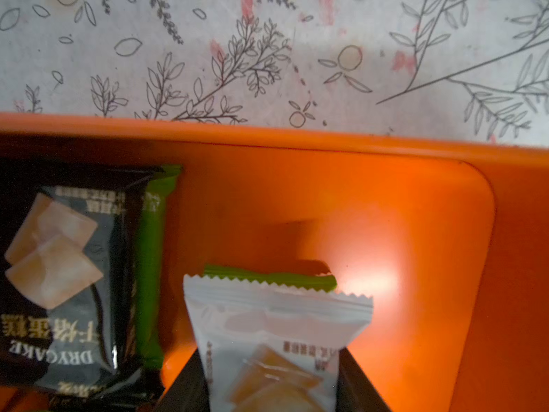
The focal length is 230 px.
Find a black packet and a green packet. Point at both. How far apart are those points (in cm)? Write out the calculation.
Black packet: at (59, 212), depth: about 6.7 cm
Green packet: at (159, 189), depth: about 8.1 cm
Difference across the image: about 2.4 cm
Depth difference = 8.1 - 6.7 = 1.4 cm
Distance = sqrt(difference across the image^2 + depth difference^2) = sqrt(2.4^2 + 1.4^2) = 2.8 cm
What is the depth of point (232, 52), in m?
0.087
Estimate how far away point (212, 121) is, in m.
0.092
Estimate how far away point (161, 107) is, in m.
0.092
